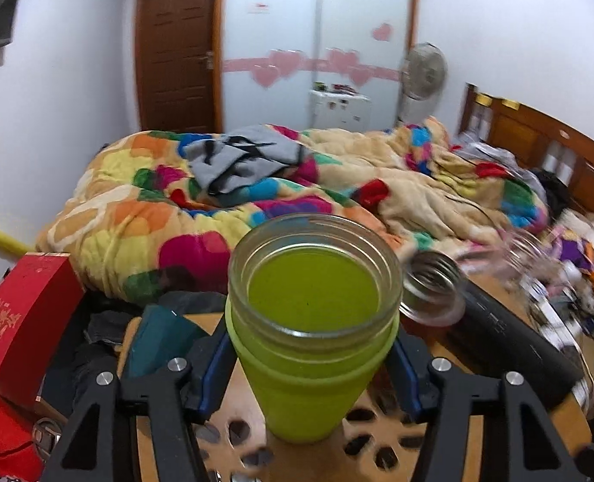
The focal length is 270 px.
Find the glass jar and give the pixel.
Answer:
[526, 252]

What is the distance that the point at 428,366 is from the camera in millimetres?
70

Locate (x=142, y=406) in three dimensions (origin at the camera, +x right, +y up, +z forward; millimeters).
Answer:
(-48, -50, 58)

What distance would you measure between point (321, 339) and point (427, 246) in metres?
0.565

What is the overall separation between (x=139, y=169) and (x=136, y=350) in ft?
2.492

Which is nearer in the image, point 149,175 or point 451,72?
point 149,175

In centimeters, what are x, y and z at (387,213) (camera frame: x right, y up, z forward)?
(20.9, 6.5, 58.5)

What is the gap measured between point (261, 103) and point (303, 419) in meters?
2.103

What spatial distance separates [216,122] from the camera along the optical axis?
184.1 centimetres

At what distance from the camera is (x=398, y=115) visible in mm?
1957

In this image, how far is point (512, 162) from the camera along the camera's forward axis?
0.645 m

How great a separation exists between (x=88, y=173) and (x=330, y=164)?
2.560 ft

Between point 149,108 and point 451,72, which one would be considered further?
point 149,108

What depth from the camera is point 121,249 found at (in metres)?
0.391

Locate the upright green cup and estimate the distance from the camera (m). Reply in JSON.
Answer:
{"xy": [310, 338], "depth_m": 0.067}

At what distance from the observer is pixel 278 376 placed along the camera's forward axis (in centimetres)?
7.8

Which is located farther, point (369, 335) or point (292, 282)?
point (292, 282)

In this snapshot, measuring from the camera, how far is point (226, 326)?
0.311ft

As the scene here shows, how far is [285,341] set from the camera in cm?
6.9
